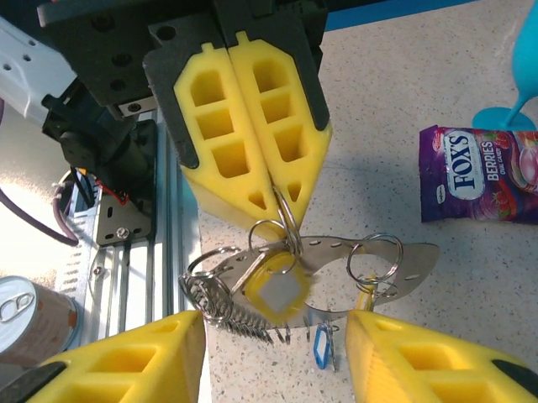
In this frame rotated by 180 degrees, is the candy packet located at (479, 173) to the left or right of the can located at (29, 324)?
left
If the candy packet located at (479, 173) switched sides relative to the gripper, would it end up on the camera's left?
yes
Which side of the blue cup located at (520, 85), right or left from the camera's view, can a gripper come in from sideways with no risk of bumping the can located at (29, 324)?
right
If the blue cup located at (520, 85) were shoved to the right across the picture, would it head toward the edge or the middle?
the edge
